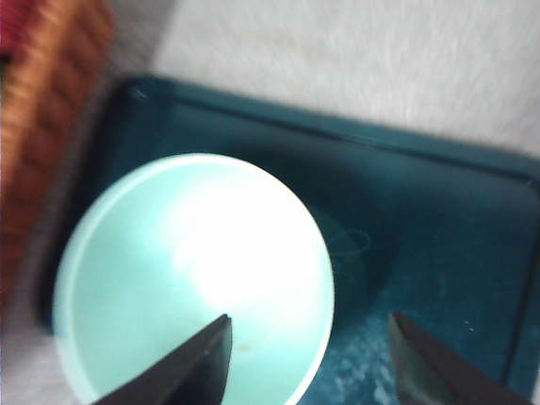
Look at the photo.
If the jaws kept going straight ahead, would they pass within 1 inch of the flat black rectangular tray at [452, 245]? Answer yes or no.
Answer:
no
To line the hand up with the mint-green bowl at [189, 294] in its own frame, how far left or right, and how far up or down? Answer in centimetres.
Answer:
Move the gripper 6.5 centimetres left and 4.6 centimetres down.
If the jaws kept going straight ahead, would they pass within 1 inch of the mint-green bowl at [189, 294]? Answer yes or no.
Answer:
no
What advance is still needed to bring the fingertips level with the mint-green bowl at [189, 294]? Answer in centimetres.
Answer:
The mint-green bowl at [189, 294]: 9.7 centimetres.
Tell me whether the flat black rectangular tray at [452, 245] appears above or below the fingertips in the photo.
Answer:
The flat black rectangular tray at [452, 245] appears above the fingertips in the photo.
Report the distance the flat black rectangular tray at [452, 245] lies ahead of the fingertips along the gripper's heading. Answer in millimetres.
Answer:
89 millimetres in the pointing direction.
